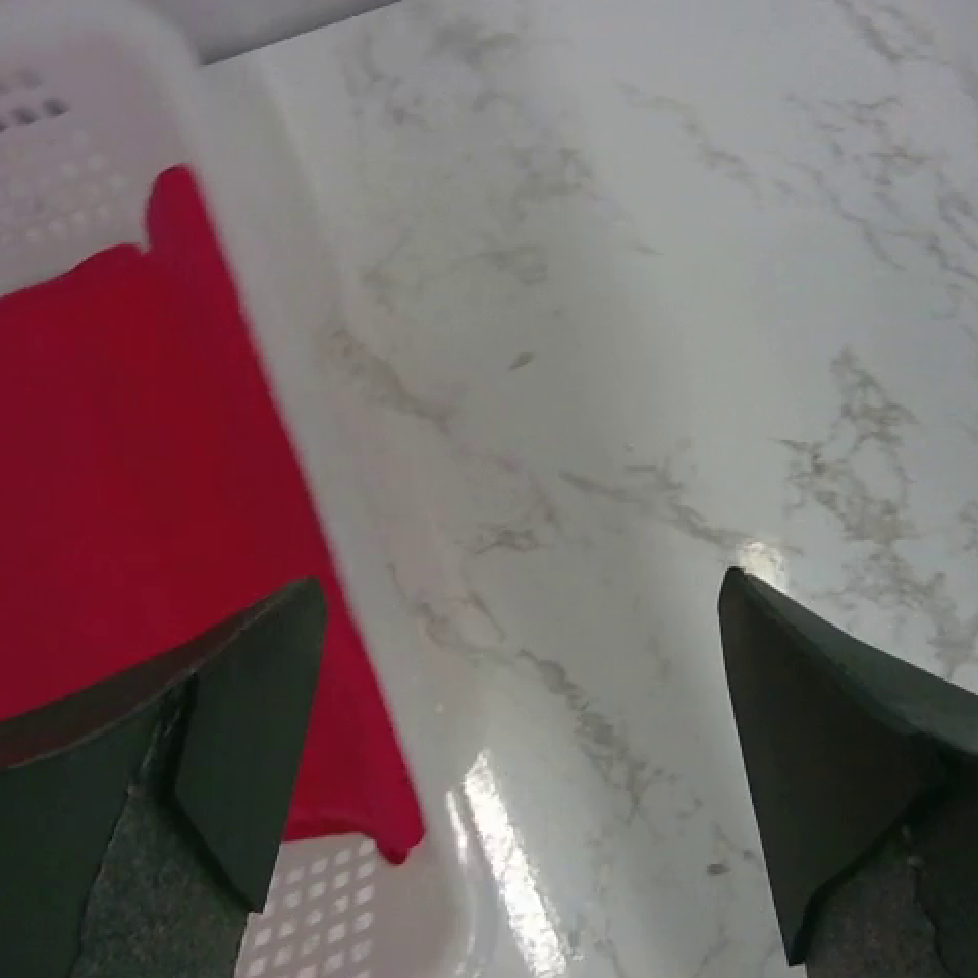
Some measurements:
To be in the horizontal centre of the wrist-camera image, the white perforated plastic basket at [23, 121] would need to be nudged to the right.
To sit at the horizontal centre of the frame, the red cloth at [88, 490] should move right.
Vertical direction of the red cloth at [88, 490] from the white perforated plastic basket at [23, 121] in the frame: down
